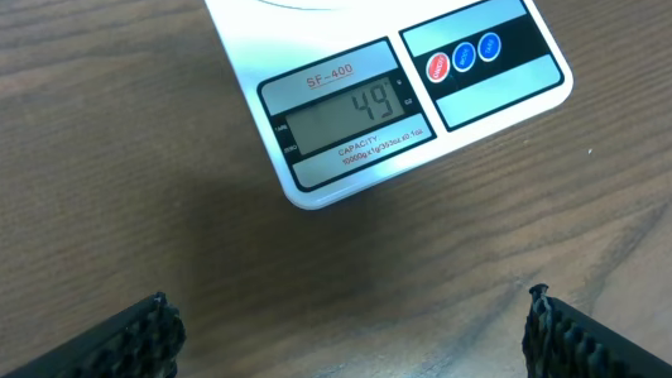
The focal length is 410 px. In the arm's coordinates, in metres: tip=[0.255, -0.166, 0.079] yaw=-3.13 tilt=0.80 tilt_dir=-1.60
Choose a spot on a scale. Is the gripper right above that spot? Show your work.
Scale: pixel (394, 54)
Going straight down, the gripper lands at: (342, 322)
Offset right in the image ≈ 0.022 m
Offset up in the image ≈ 0.121 m
Image right, in the arm's axes = (cos(yaw), sin(yaw)) = (cos(-3.13), sin(-3.13)) = (-1.000, -0.012)
Image up, in the arm's axes = (-sin(yaw), cos(yaw)) = (0.012, -1.000)
Move = offset right × image right + offset up × image up = 0.022 × (-1.000, -0.012) + 0.121 × (0.012, -1.000) = (-0.021, -0.121) m
New position = tip + move = (0.255, -0.166) + (-0.021, -0.121) = (0.234, -0.287) m
Length of the move = √((-0.021)² + (-0.121)²) = 0.123 m
Lined up (within 0.02 m)? 0.123 ≥ 0.02, so no
